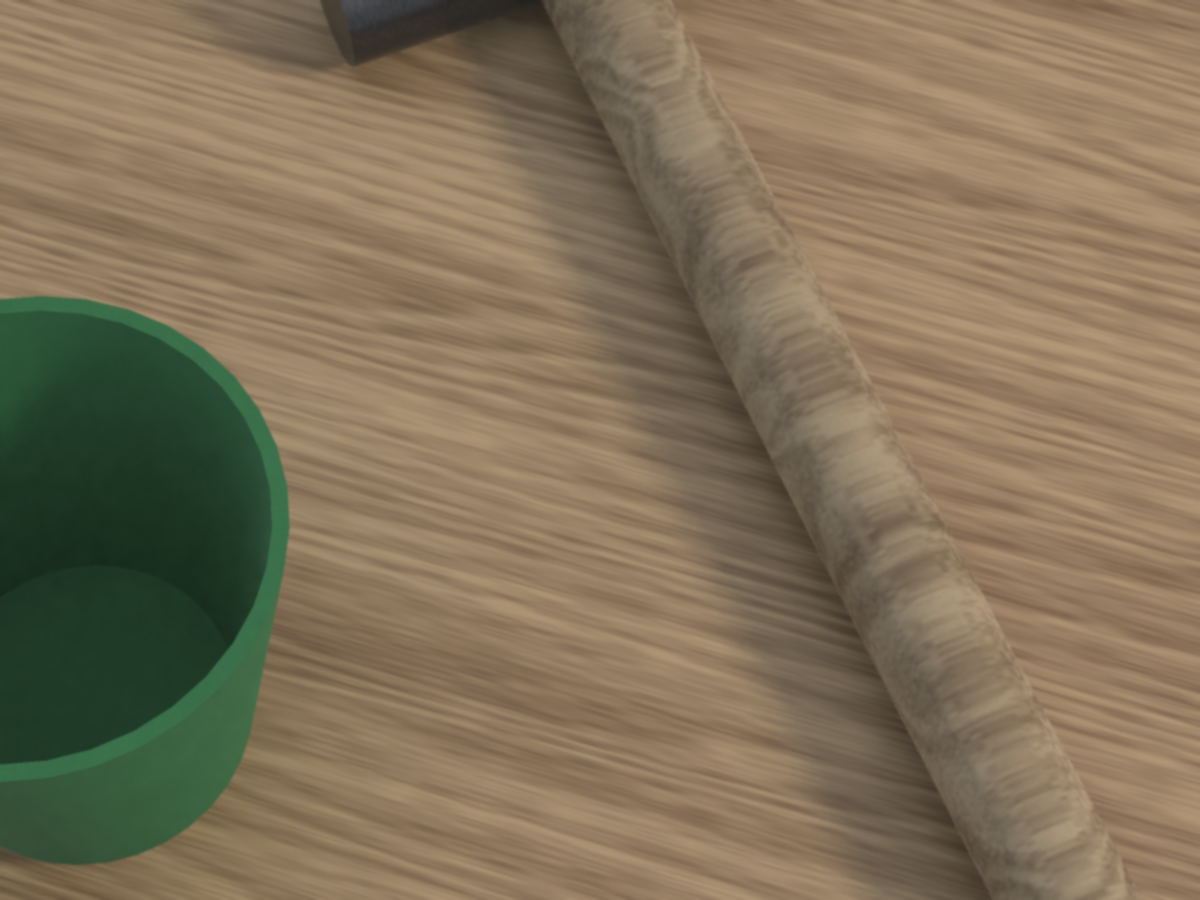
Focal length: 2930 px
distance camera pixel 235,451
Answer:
51.8 cm
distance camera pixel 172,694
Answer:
56.7 cm
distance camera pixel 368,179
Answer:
62.5 cm
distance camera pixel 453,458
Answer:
59.5 cm
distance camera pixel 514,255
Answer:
61.7 cm
